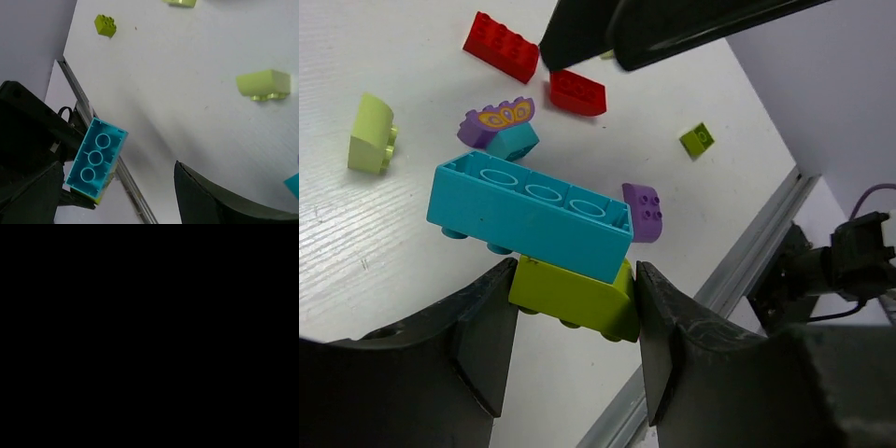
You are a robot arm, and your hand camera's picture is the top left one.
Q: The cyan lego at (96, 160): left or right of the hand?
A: left
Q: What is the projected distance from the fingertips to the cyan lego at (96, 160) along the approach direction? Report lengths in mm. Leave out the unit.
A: 29
